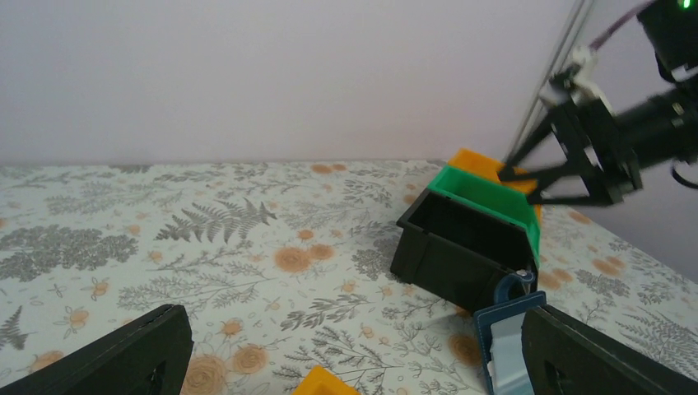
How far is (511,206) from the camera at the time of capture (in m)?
0.573

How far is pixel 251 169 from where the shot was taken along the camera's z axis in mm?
613

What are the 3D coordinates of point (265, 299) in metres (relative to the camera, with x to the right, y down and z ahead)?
(-0.089, 0.109, 0.373)

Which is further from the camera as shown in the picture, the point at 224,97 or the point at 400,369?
the point at 224,97

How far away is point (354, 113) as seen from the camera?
2.231 feet

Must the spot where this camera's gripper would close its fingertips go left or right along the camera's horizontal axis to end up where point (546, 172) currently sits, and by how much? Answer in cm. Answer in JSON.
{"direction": "right", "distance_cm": 16.7}

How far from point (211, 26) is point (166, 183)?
23.3cm

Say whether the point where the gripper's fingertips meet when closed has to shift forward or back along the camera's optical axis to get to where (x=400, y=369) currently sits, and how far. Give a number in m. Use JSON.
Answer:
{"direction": "forward", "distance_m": 0.239}

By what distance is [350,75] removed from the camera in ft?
2.072

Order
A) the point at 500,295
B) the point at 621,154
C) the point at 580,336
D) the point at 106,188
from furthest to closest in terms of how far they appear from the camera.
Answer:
the point at 106,188
the point at 500,295
the point at 621,154
the point at 580,336

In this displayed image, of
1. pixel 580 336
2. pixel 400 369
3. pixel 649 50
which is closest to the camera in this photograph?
pixel 580 336

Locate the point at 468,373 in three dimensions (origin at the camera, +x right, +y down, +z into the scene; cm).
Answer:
(11.6, 17.4, 34.8)

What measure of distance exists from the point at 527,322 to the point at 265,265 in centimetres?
36.1

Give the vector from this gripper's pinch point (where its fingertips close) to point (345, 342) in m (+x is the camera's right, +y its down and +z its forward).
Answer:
(-0.007, 0.109, 0.253)

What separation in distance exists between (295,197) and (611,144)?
409 mm

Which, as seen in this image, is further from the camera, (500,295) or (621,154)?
(500,295)

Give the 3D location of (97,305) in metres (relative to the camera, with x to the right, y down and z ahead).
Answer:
(-0.234, 0.101, 0.326)

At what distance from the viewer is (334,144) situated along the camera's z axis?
2.289ft

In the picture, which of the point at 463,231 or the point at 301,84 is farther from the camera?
the point at 301,84

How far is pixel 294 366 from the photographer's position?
0.315 m

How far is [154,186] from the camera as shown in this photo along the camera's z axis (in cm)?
51.0

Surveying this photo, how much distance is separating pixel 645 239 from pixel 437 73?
52.5 centimetres

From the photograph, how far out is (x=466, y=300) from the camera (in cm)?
41.8

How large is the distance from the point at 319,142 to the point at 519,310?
45.6 cm

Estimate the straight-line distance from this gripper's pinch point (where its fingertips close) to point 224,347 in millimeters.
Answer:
269

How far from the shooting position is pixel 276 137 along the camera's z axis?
2.090ft

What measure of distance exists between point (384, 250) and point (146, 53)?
0.424 metres
